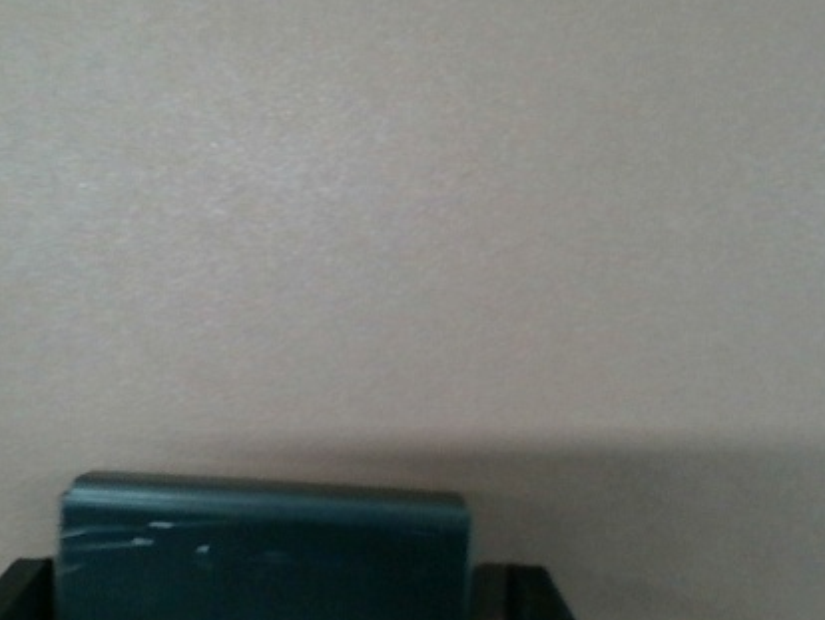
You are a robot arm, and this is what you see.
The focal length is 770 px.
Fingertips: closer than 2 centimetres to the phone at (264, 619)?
No.

